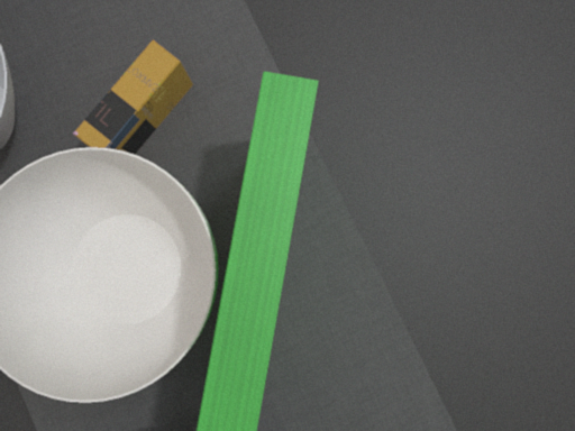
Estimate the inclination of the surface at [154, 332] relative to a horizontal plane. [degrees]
43
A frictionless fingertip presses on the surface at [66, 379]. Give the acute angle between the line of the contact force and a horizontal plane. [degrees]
12
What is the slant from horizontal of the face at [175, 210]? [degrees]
50
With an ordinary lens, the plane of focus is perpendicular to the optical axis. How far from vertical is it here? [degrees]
85
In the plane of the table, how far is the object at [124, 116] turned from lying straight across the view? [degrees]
51
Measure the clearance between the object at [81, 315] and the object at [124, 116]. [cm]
0.4
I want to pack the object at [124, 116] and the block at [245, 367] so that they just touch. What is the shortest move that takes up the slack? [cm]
6.1
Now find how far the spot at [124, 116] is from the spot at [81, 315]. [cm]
12.3
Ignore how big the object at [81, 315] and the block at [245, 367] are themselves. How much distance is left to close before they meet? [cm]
1.0
